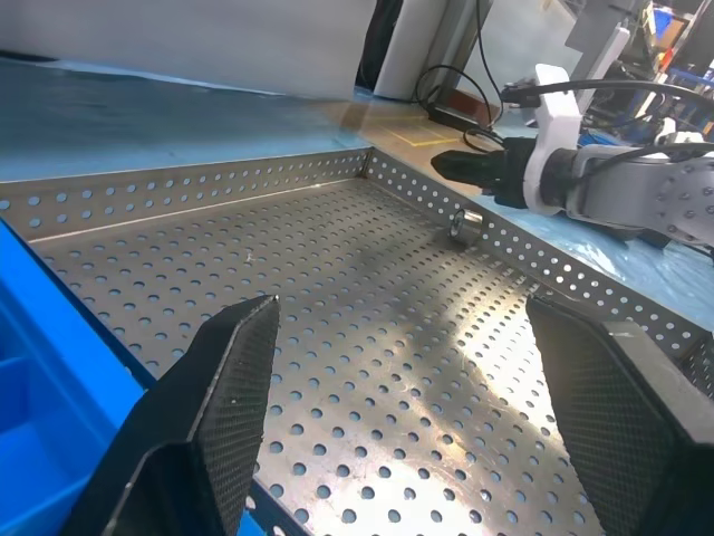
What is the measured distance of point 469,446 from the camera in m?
0.240

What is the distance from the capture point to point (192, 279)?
272 mm

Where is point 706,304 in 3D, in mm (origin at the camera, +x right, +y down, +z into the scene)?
(440, 41, 545)

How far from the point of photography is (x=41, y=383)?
0.149 meters

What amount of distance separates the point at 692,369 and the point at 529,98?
0.890 feet

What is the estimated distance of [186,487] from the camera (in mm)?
60

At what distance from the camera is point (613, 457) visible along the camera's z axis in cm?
7.2

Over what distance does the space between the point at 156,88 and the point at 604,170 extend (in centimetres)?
52.5

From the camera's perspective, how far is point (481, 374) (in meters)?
0.295

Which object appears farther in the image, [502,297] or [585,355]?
[502,297]

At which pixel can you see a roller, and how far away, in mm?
(462, 226), 467 mm

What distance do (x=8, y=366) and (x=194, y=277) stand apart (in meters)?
0.132

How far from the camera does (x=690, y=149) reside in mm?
286

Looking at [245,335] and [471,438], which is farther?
[471,438]

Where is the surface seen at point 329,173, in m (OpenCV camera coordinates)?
(-0.031, -0.109, 0.485)

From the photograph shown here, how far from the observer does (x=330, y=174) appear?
488 millimetres

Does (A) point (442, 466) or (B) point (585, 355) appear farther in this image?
(A) point (442, 466)

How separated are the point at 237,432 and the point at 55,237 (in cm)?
25.0
